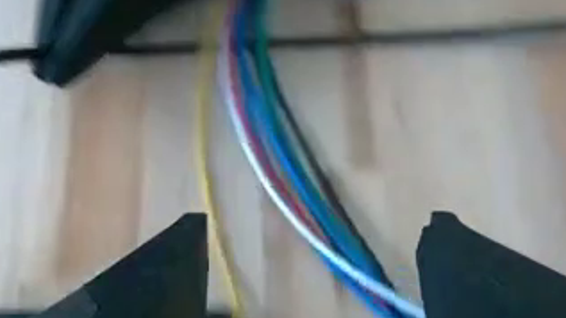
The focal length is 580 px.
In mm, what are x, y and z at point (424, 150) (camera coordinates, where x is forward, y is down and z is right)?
(207, -3, 50)

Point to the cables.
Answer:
(279,154)

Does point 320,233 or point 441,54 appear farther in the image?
point 441,54

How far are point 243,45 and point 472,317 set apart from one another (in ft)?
0.53

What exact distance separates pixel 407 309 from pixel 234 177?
0.241ft

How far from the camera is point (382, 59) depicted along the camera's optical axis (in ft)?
0.72

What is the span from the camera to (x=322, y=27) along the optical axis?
0.23 m

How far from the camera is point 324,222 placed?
0.20 m

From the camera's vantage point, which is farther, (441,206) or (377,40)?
(377,40)

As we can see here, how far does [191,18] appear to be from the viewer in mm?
233

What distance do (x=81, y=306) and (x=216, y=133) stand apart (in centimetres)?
14.9

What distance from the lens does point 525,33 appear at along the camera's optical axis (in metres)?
0.22

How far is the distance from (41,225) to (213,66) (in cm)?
8.7

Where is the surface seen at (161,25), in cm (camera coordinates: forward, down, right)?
(23.3, -5.4, -5.0)

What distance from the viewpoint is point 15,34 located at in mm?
237

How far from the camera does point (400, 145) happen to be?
0.21 meters

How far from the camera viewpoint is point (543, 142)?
0.674ft
